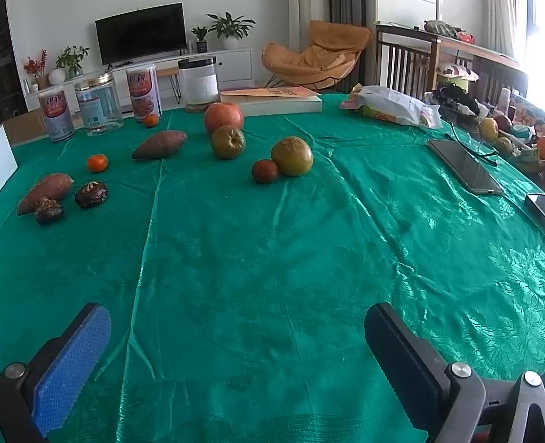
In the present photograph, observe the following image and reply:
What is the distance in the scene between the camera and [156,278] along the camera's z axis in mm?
243

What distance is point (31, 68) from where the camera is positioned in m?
2.001

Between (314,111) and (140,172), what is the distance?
372 mm

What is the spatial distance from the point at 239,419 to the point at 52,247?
267mm

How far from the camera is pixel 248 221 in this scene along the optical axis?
0.308m

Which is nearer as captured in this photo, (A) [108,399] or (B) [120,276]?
(A) [108,399]

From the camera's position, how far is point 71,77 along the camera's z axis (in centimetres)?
222.6

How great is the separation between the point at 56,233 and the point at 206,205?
0.611 ft

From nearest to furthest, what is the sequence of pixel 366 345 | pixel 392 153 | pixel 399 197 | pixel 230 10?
pixel 366 345 < pixel 399 197 < pixel 392 153 < pixel 230 10

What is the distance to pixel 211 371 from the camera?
0.180 m

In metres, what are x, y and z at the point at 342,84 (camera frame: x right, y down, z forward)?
(0.608, -1.129, 2.277)

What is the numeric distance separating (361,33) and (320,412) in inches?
97.67

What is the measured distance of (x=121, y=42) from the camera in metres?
2.244

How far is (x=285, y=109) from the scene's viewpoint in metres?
0.576

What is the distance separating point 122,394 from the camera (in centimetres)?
15.8

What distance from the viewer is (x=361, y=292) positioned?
235mm

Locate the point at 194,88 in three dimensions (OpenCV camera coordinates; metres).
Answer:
(-0.159, -0.280, 0.573)

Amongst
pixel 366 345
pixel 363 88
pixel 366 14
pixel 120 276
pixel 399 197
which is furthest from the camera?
pixel 366 14

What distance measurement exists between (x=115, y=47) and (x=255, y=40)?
1.379m

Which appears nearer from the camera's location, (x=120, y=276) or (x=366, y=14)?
(x=120, y=276)

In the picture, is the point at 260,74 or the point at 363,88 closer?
the point at 363,88

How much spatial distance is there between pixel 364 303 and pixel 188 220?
0.636ft

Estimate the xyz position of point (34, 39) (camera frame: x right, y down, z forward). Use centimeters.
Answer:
(-230.0, -184.9, 187.0)
